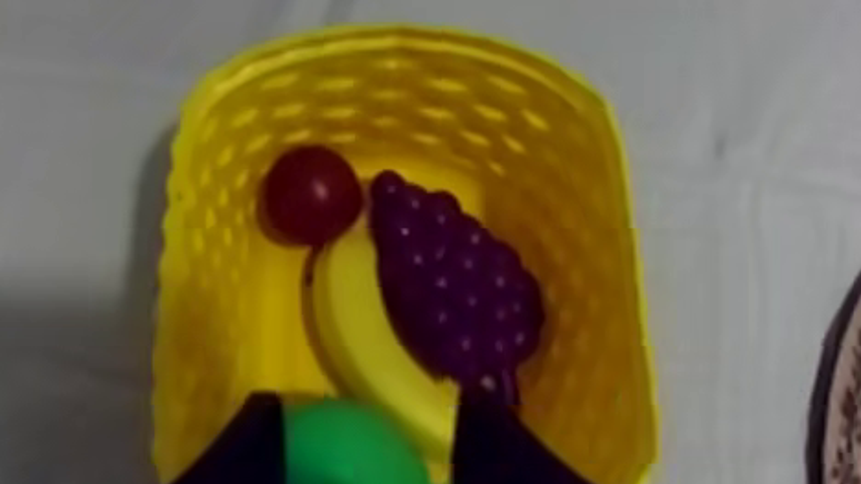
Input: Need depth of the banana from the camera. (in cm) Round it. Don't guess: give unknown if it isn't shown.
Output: About 34 centimeters.
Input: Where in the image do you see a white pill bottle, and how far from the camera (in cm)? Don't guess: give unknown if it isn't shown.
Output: unknown
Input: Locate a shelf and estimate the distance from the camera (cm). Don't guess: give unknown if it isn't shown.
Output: unknown
